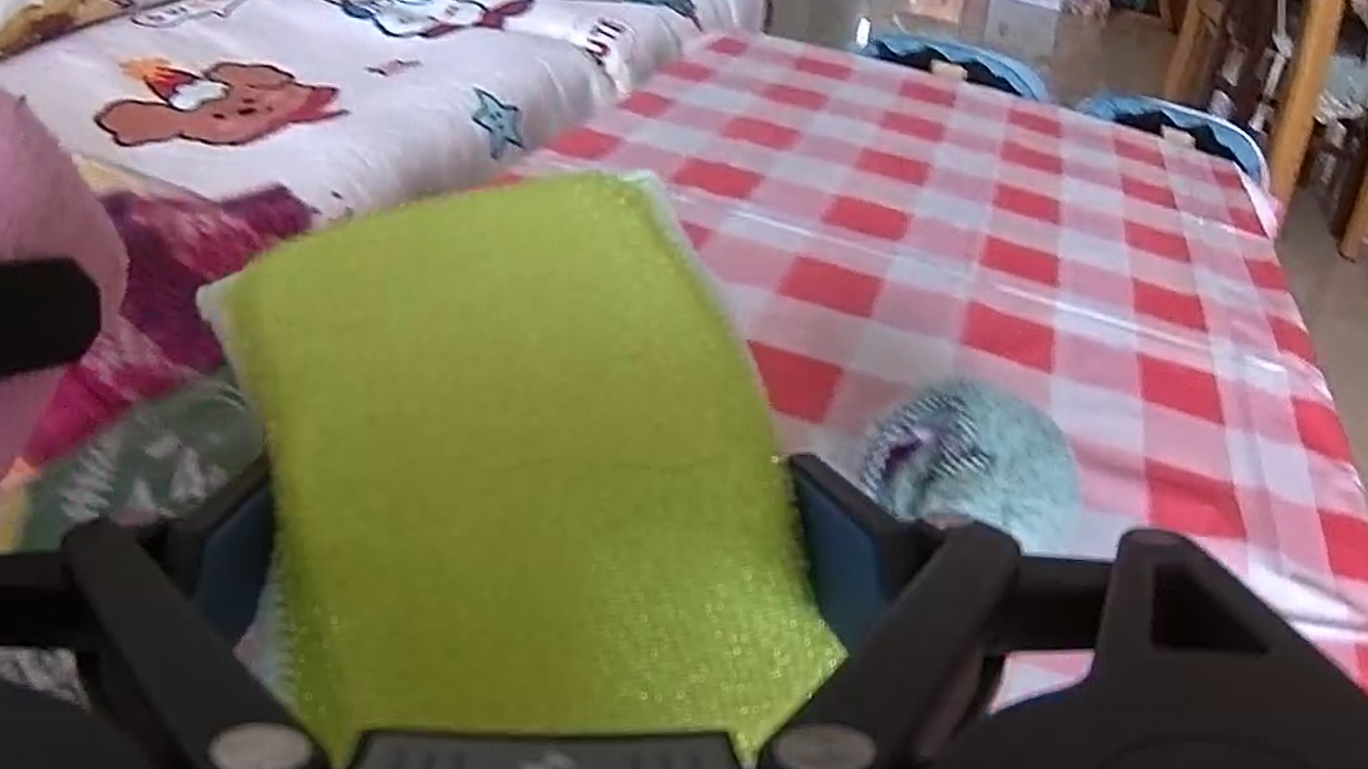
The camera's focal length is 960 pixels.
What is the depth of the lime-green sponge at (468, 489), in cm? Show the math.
Real size ≈ 6.6 cm
Edges: (275, 517), (776, 445)
Apparent size = √((776 - 275)² + (517 - 445)²) = 506 px
Distance from the camera = focal length × real size / apparent size = 960 × 6.6 / 506 = 12.5 cm
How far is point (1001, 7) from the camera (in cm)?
344.7
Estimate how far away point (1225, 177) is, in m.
0.730
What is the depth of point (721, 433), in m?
0.123
